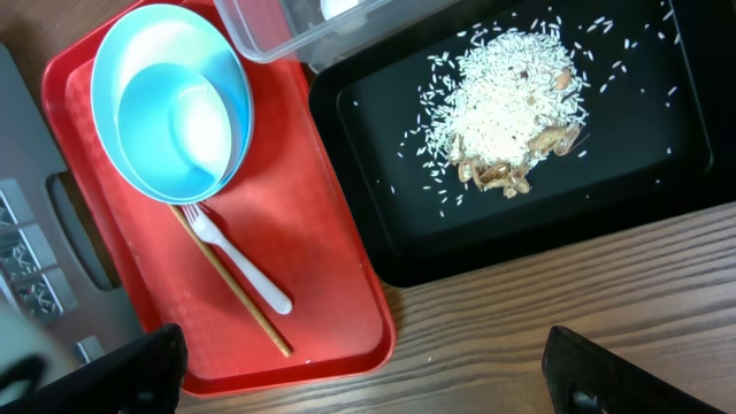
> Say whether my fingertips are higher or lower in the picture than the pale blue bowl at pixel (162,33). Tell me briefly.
In the picture, the fingertips appear lower than the pale blue bowl at pixel (162,33).
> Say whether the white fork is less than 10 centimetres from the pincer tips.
No
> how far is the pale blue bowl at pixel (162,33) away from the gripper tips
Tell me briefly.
Estimated at 36.5 centimetres.
